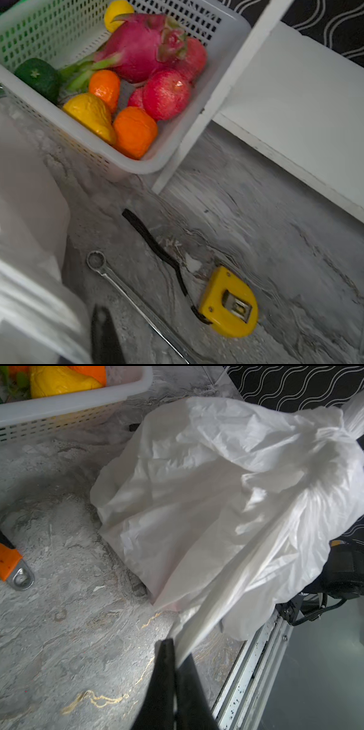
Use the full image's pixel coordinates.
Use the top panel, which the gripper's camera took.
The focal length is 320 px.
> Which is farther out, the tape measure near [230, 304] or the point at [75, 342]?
The tape measure near [230, 304]
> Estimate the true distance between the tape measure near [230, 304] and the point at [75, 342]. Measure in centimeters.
32.2 centimetres
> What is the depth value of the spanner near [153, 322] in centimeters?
36.0 centimetres
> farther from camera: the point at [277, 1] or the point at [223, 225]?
The point at [223, 225]
